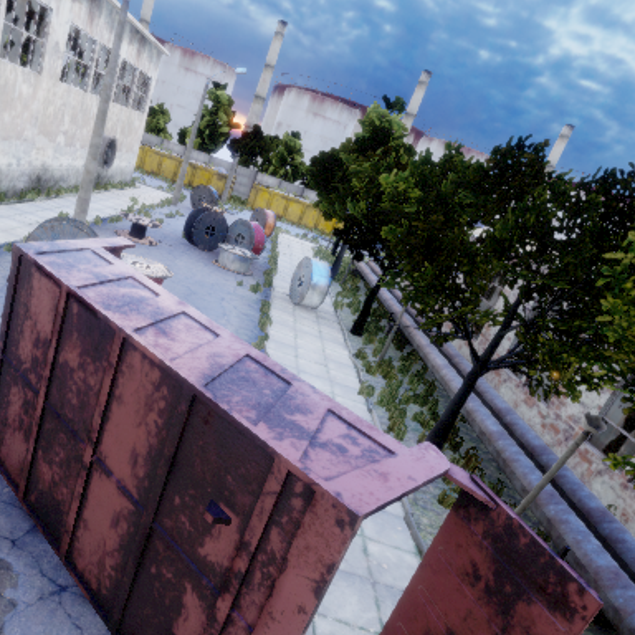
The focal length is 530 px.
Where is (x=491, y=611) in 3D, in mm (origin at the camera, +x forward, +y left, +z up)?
(4480, -1406, -2434)

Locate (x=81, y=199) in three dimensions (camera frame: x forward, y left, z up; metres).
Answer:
(19.84, 9.25, 4.60)

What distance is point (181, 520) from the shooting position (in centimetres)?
462

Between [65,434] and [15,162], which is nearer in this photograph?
[65,434]

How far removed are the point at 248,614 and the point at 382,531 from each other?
551cm

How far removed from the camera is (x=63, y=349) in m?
5.75

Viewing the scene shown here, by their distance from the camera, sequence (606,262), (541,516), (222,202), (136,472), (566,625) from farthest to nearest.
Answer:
(222,202) > (541,516) > (606,262) > (136,472) > (566,625)

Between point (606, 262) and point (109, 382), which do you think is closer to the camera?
point (109, 382)

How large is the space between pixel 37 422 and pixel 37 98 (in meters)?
22.0

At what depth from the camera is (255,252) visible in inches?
1087

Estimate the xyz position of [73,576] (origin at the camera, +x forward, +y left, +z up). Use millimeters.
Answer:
(5581, 2828, -3009)

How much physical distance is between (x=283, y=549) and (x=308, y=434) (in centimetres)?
95

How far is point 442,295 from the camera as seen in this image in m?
11.7

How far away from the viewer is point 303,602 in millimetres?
3805

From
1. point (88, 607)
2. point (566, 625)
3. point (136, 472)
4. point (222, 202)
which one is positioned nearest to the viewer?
point (566, 625)

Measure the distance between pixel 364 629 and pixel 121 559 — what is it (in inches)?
140

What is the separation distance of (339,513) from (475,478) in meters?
1.83

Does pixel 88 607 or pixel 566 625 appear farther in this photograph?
pixel 88 607

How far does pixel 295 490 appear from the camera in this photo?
3.91 metres

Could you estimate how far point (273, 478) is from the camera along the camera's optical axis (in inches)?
156

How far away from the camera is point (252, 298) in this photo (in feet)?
70.0

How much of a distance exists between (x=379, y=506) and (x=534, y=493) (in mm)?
5652

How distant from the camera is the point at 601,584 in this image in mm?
8283
